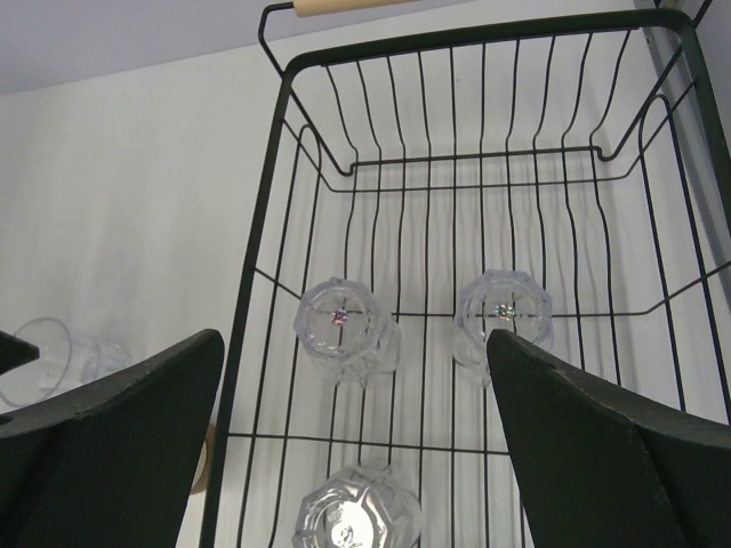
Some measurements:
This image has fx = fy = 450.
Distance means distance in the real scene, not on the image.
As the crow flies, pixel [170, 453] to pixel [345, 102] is 50.6 centimeters.
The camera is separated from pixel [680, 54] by 34.0 centimeters.
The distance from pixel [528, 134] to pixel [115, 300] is 49.9 centimeters.
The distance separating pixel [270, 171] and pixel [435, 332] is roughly 20.7 centimeters.
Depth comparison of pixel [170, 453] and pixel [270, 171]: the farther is pixel [270, 171].
